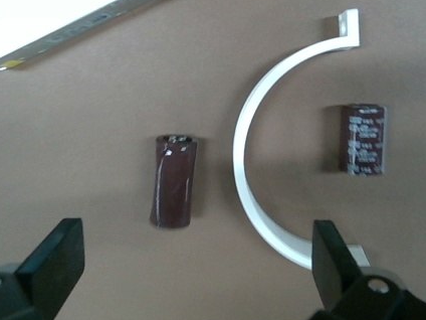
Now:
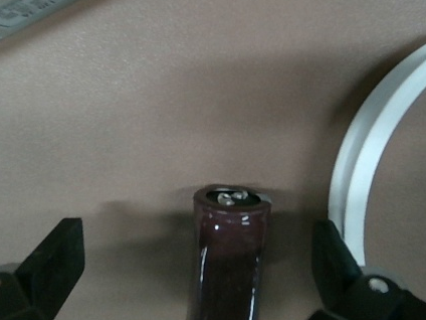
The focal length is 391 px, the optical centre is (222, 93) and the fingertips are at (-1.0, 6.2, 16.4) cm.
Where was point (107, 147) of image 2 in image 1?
[108, 113]
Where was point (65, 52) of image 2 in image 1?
[86, 57]
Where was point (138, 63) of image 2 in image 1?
[127, 65]
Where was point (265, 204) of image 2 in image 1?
[194, 143]
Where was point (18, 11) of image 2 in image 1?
[60, 36]
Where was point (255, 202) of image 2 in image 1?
[189, 142]
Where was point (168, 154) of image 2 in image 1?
[143, 116]
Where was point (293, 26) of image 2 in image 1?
[215, 45]
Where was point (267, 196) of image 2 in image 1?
[197, 139]
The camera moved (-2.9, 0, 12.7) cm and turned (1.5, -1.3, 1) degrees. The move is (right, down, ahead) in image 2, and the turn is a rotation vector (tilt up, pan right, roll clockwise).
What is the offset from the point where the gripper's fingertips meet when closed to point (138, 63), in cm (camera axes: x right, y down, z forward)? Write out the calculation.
Same point in image 1: (127, 65)
Lens distortion: small, but the parallax is too slight for a reliable depth
Depth: about 16.4 cm
Right of the camera = (x - centre x) * depth / focal length = (138 - 222) * 16.4 / 391 = -3.5 cm
Down from the camera = (y - centre y) * depth / focal length = (63 - 93) * 16.4 / 391 = -1.3 cm
From the fingertips = (right, down, depth) - fingertips = (-3.5, -1.3, 16.4) - (-1.0, 6.2, 16.4) = (-2.5, -7.5, 0.0) cm
Would the fingertips close on that exact spot? no
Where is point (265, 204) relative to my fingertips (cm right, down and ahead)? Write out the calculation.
Same point in image 1: (194, 143)
Lens distortion: small
Without the rotation = (194, 143) rotated by (-1.5, 1.3, -1) degrees = (204, 154)
Shift in x = 204 - 265 = -61 px
Pixels from centre = 204 - 222 = -18 px
Depth = (focal length * move right - pixels from centre * move ahead) / shift = (391 * (-2.9) - (-18) * 12.7) / (-61) = (-1133.9 - (-228.6)) / (-61) = -905.3 / (-61) = 14.8 cm
Right of the camera = (x - centre x) * depth / focal length = (265 - 222) * 14.8 / 391 = 1.6 cm
Down from the camera = (y - centre y) * depth / focal length = (204 - 93) * 14.8 / 391 = 4.2 cm
From the fingertips = (right, down, depth) - fingertips = (1.6, 4.2, 14.8) - (-1.0, 6.2, 16.4) = (2.6, -2.0, -1.6) cm
Would the fingertips close on that exact spot? no
